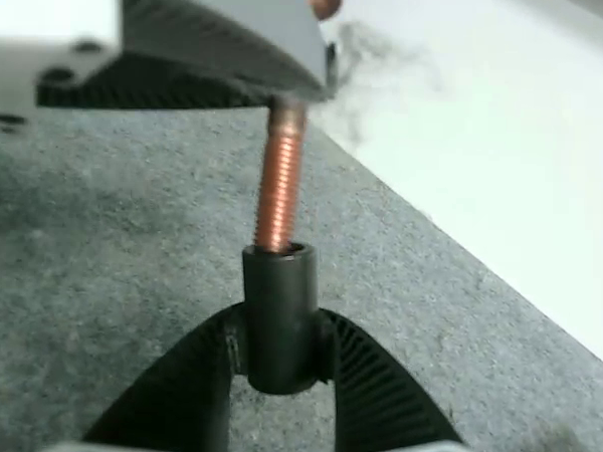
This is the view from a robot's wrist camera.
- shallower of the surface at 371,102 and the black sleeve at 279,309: The black sleeve at 279,309
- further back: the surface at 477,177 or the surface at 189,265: The surface at 477,177
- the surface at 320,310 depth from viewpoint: 12.2cm
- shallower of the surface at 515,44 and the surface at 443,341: The surface at 443,341
